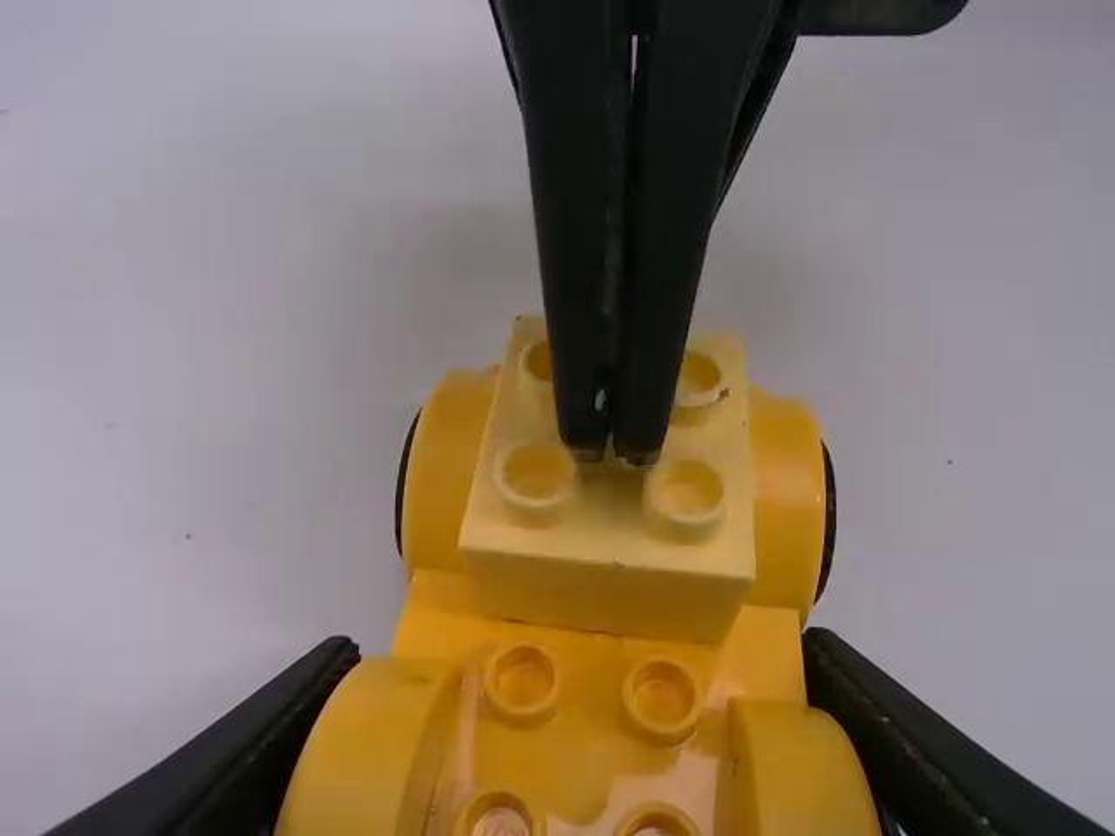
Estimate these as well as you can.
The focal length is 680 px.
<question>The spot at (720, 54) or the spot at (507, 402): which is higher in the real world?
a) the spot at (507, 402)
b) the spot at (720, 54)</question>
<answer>b) the spot at (720, 54)</answer>
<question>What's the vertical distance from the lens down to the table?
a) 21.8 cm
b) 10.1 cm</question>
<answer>b) 10.1 cm</answer>
